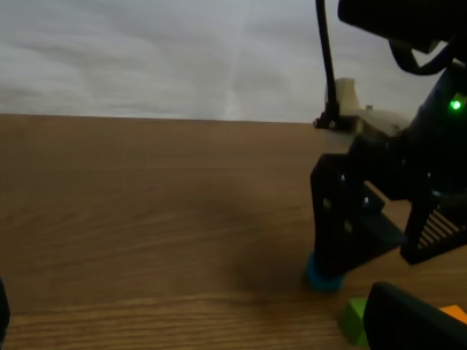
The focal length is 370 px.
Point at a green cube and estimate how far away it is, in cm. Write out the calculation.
Pixel: (352, 319)
Opposite edges: (352, 299), (353, 344)
Size in the image = sqrt((353 - 352)^2 + (344 - 299)^2) = 45 px
True size ≈ 3.5 cm
Depth = focal length * true size / size in the image = 370 * 3.5 / 45 = 28.8 cm
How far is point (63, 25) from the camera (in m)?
0.550
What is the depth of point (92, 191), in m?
0.441
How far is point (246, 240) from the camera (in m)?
0.401
